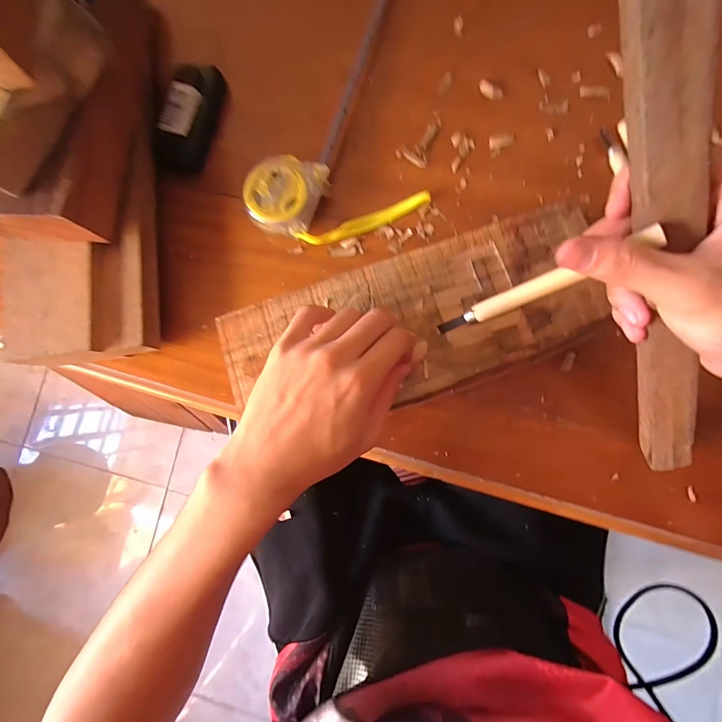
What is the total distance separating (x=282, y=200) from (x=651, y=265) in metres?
0.276

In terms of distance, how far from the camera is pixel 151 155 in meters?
0.343

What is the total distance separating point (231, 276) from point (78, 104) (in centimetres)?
16.4

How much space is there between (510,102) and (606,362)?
0.854 ft

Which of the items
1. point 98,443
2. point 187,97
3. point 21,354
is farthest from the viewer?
point 98,443

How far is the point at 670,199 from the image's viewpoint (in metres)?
0.170

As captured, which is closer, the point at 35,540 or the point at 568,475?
the point at 568,475

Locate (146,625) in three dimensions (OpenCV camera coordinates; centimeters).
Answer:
(-12.9, 16.0, 21.5)

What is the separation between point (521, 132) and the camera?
1.104 feet

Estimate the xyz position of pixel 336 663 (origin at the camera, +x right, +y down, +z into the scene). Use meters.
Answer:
(-0.024, 0.292, 0.344)

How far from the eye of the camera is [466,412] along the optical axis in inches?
12.14

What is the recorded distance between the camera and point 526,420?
30.5cm

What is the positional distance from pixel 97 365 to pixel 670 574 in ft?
4.446

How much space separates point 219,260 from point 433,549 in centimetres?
36.4

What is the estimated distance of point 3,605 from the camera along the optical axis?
3.804ft

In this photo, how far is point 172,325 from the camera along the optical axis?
0.350m

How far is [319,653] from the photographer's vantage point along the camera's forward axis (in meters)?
0.353

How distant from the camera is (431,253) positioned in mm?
289

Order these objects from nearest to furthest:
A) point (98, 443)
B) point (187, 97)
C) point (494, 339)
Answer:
1. point (494, 339)
2. point (187, 97)
3. point (98, 443)

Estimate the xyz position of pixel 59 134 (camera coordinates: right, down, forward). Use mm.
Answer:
(-226, -170, 267)

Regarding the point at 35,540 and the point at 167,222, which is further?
the point at 35,540

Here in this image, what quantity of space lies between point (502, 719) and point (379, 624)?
11.8 centimetres
